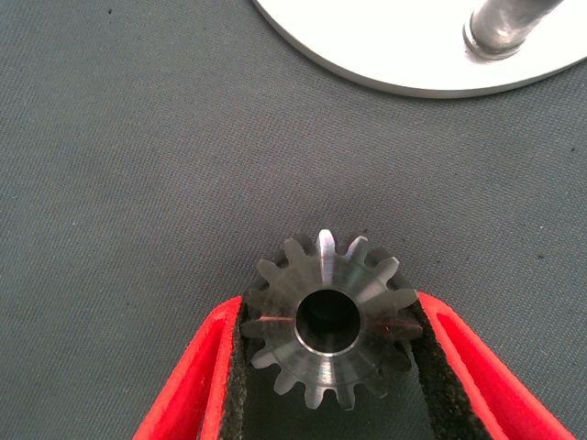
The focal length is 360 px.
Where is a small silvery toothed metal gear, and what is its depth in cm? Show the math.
Position in the image: (331, 318)
Edges: (250, 317), (417, 322)
Size in the image = √((417 - 250)² + (322 - 317)²) = 167 px
Actual size ≈ 3.9 cm
Distance = focal length · actual size / size in the image = 360 · 3.9 / 167 = 8.4 cm
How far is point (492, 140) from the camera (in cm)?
9.8
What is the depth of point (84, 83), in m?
0.111
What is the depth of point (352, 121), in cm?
10.2
